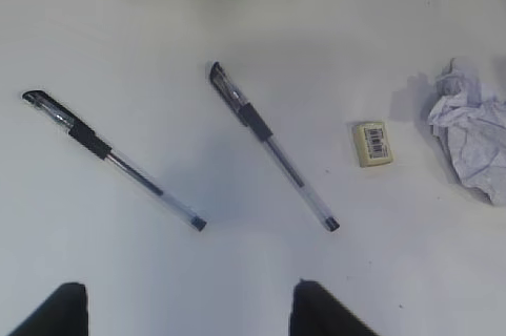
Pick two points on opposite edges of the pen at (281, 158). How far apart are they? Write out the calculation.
True span ≈ 14.9 cm
Endpoints: (210, 67), (336, 228)
Span in pixels = sqrt((336 - 210)^2 + (228 - 67)^2) = 204 px
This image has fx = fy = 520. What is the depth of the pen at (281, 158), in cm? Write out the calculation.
Distance = focal length * true span / span in pixels = 520 * 14.9 / 204 = 38.0 cm
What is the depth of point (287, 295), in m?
0.36
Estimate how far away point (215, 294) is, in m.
0.35
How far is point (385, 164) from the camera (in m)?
0.40
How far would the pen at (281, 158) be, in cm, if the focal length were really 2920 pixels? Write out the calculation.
Distance = focal length * true span / span in pixels = 2920 * 14.9 / 204 = 213.3 cm
